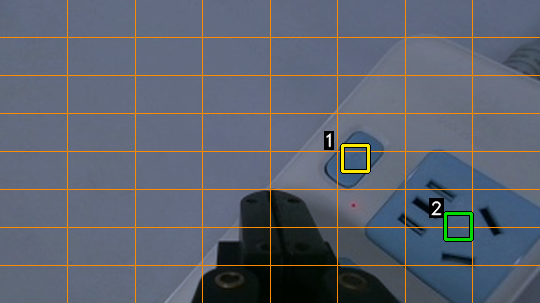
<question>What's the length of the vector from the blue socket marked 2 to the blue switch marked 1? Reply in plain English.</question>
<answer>That's roughly 3.3 cm.</answer>
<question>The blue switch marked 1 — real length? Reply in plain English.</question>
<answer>around 1.8 cm</answer>
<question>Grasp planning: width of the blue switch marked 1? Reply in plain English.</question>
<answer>roughly 1.1 cm</answer>
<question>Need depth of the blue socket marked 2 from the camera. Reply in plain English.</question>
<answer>It's 9.7 cm away.</answer>
